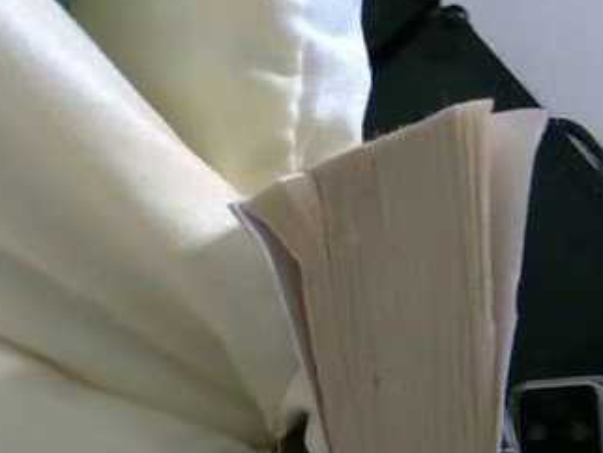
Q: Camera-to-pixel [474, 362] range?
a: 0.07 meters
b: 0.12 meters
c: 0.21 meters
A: a
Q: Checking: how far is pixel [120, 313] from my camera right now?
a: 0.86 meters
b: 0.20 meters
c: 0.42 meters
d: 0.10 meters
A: d
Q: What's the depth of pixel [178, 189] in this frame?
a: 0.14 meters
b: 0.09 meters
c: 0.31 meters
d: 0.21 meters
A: b
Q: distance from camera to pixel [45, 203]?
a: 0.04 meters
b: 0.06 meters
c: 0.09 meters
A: c
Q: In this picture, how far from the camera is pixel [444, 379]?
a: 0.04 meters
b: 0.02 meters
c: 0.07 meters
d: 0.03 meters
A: c
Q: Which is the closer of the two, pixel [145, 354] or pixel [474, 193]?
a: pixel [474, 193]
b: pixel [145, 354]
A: a
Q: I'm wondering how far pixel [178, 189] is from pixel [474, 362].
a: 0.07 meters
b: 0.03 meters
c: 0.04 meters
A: c
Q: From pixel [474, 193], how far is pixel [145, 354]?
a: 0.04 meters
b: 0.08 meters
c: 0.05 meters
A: c
